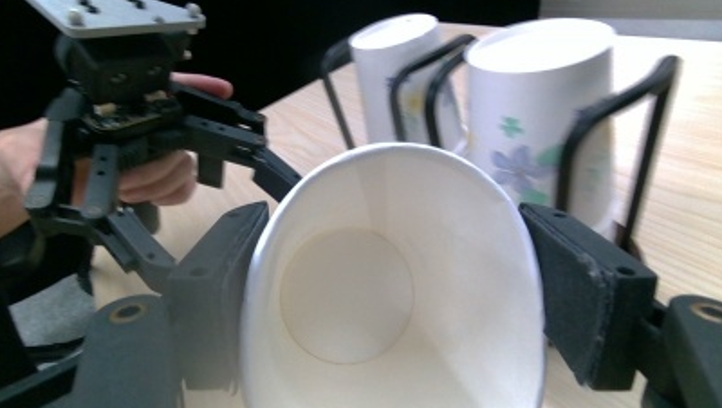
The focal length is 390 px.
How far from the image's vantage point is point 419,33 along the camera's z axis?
8.66 inches

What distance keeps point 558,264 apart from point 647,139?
0.137 meters

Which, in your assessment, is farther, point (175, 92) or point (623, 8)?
point (623, 8)

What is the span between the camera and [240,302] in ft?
0.247

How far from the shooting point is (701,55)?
37.0cm

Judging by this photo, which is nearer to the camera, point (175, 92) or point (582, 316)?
point (582, 316)

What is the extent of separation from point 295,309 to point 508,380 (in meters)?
0.069

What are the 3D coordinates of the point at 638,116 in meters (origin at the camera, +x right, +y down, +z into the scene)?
(0.231, -0.073, 0.326)

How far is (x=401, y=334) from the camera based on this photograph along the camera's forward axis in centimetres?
13.7

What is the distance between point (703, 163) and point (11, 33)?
1.211 metres

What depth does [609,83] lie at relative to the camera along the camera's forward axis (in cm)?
14.5

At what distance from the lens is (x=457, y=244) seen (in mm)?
109

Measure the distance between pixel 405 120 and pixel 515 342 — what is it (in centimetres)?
16.8

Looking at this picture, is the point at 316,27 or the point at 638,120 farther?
the point at 316,27

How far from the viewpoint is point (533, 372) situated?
84 mm

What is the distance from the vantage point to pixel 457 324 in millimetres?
113

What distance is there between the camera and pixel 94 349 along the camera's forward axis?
55mm

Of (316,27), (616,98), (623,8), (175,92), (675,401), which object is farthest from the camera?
(623,8)

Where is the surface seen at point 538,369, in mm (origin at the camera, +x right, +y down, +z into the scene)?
(38, 35, 84)

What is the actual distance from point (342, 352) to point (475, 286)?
5.5 cm

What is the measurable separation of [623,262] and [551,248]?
1.5 centimetres

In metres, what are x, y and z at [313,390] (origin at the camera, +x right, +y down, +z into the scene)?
(-0.012, 0.048, 0.101)

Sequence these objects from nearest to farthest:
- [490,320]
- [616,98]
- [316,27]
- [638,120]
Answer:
1. [490,320]
2. [616,98]
3. [638,120]
4. [316,27]
